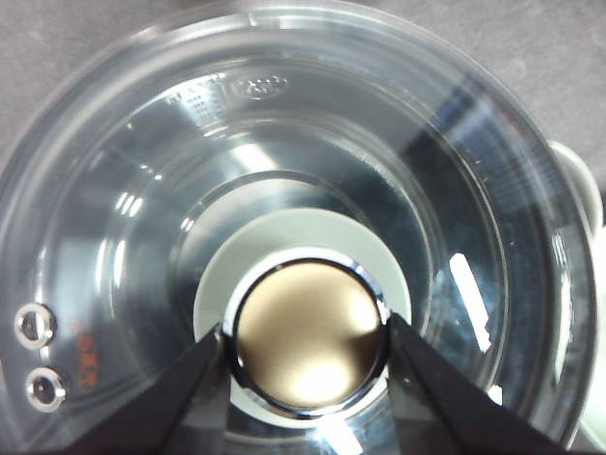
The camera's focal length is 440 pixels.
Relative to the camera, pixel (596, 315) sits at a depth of 16.4 cm.
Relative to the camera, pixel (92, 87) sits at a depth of 16.8 cm.
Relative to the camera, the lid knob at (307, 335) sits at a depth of 9.4 cm.
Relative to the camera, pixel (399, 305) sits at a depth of 12.7 cm.
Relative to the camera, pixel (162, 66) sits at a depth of 16.8 cm.
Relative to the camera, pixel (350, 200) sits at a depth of 25.7 cm.
